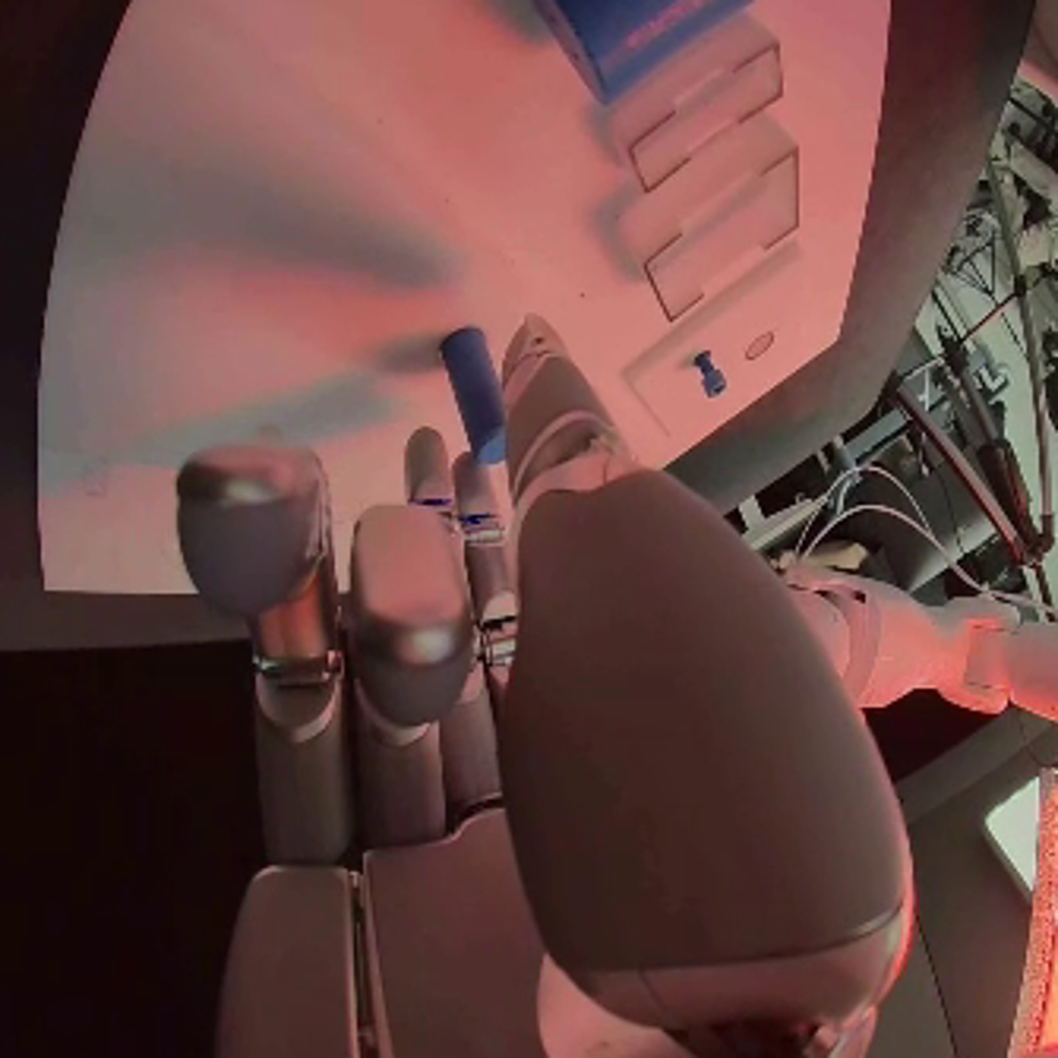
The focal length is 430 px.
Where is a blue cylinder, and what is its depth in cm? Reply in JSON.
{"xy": [465, 358], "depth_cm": 13.7}
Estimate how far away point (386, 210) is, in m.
0.098
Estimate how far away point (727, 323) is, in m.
0.214
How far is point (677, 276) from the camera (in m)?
0.149
